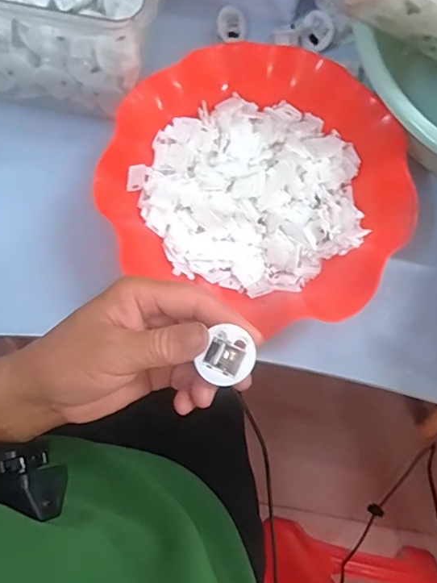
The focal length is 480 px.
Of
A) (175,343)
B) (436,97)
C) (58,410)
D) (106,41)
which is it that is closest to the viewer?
(175,343)

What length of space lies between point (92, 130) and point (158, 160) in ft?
0.298

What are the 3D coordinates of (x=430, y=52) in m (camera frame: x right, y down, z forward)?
(0.154, -0.174, 0.355)

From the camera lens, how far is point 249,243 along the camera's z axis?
0.395m

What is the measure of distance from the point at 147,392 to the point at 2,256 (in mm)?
268

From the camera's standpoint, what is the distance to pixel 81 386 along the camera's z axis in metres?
0.253

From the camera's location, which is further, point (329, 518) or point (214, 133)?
point (329, 518)

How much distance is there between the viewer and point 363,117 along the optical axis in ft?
1.226

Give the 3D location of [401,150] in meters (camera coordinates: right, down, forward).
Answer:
(0.134, -0.104, 0.358)

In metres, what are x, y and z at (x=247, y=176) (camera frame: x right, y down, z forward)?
(0.023, -0.093, 0.393)

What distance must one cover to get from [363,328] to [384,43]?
0.258m

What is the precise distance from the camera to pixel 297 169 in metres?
0.387

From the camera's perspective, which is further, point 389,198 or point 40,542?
point 389,198

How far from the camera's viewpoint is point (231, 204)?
0.390 meters

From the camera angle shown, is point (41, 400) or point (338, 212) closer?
point (41, 400)

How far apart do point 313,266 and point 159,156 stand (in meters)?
0.151

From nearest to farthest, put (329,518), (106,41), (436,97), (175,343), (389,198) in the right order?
(175,343) → (106,41) → (389,198) → (436,97) → (329,518)

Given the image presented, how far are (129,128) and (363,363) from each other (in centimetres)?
26.9

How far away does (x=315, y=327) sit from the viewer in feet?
1.307

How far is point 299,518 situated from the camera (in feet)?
3.431

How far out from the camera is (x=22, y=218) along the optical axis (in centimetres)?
46.3

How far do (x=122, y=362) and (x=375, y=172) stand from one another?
0.249 meters

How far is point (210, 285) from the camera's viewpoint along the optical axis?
1.259 feet
